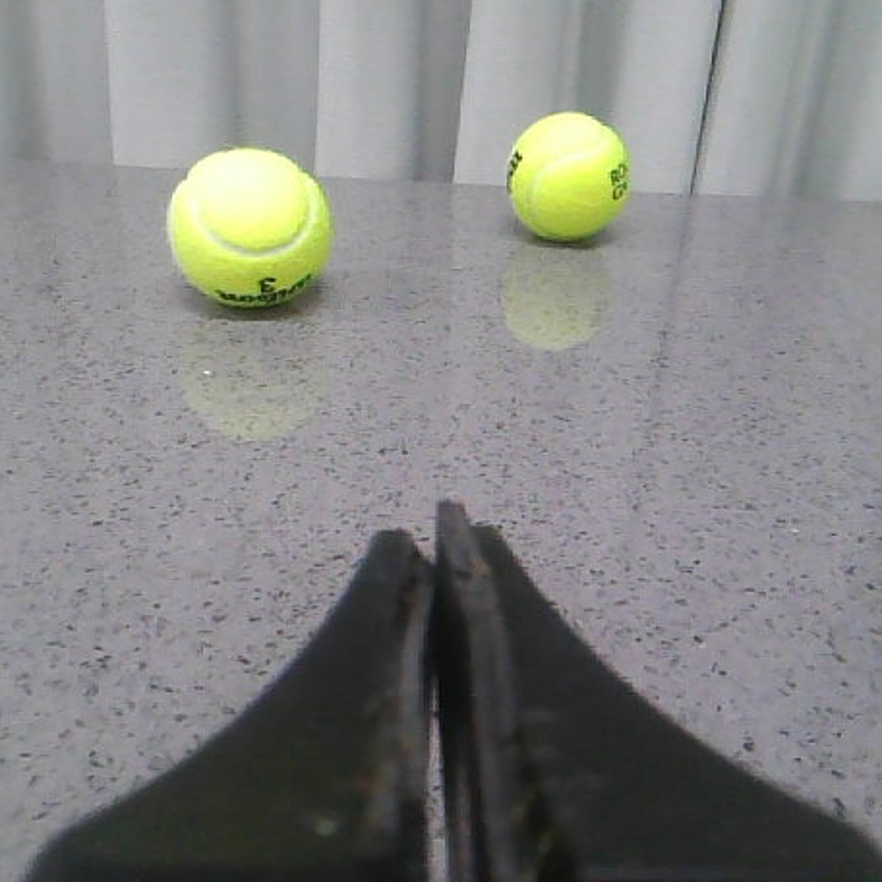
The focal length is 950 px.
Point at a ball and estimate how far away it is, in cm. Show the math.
Pixel: (250, 235)
Edges: (167, 227), (331, 227)
Size in the image = 331 - 167 = 164 px
Physical size ≈ 6.7 cm
Distance from the camera = focal length · physical size / size in the image = 950 · 6.7 / 164 = 38.8 cm
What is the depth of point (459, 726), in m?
0.10
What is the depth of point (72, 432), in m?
0.31
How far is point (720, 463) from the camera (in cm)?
30.7
